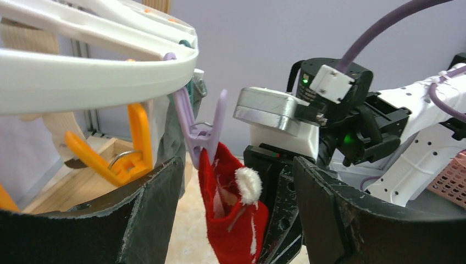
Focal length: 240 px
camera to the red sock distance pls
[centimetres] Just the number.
17.3
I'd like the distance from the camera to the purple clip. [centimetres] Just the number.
15.4
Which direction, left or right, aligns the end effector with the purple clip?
left
